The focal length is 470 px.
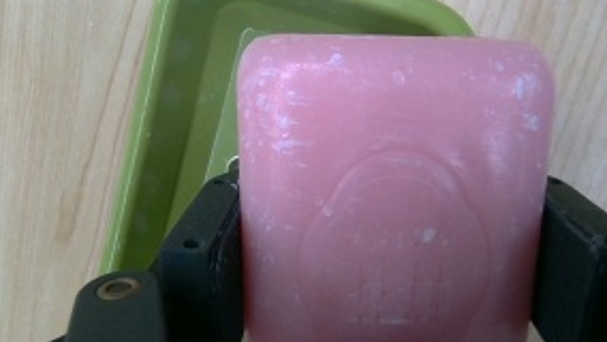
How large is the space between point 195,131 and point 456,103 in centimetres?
10.7

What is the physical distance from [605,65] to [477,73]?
0.105m

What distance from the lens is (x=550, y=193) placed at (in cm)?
8.3

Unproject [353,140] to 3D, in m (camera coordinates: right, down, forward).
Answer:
(0.008, -0.005, 0.071)

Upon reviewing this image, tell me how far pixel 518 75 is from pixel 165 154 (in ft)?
0.373

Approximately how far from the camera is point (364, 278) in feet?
0.243

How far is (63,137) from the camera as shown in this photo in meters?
0.185

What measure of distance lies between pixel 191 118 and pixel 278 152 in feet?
0.299

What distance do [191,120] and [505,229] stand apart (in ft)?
0.368

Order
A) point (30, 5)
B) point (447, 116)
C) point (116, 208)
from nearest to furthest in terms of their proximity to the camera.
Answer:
point (447, 116) → point (116, 208) → point (30, 5)

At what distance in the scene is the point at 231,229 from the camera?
79mm

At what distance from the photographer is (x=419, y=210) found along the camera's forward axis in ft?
0.234

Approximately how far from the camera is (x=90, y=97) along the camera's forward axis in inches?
7.08

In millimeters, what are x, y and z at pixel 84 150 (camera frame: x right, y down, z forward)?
(-83, -8, 183)

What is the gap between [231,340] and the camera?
0.255ft

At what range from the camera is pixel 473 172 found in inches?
2.79

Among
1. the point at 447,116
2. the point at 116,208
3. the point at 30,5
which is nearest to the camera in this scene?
the point at 447,116

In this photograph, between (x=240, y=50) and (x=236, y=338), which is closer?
(x=236, y=338)

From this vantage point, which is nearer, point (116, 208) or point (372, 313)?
point (372, 313)

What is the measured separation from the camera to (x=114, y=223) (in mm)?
146

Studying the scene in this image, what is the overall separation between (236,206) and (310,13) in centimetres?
7.6

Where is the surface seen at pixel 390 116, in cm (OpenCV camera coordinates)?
(1.3, -0.8, 7.0)

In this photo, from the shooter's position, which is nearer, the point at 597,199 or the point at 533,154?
the point at 533,154
